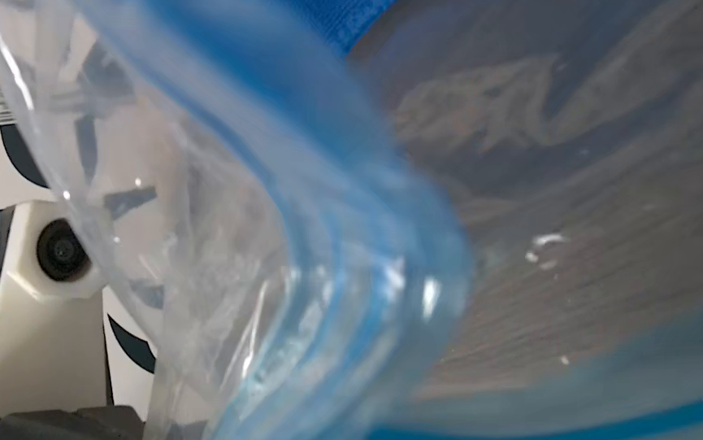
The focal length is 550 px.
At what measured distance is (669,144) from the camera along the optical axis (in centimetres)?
12.7

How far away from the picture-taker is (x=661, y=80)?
12.6 centimetres

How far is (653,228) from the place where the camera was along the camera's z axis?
0.433 ft

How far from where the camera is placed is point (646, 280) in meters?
0.135

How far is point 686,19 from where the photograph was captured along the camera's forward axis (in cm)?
12.0

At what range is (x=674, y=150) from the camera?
0.126 meters
